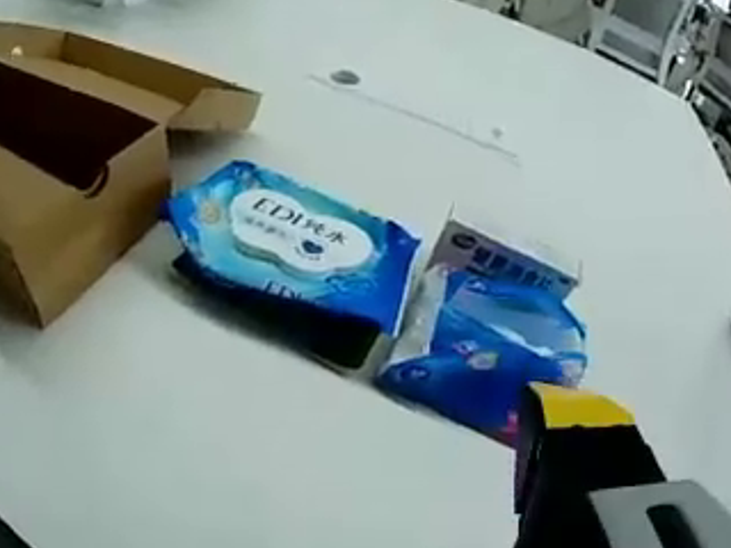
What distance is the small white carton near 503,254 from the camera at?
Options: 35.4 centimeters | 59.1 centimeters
35.4 centimeters
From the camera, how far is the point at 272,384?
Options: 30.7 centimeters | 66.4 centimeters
30.7 centimeters
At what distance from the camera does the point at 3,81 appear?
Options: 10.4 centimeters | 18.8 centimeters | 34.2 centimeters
34.2 centimeters
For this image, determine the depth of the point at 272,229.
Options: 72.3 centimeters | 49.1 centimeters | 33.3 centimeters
33.3 centimeters
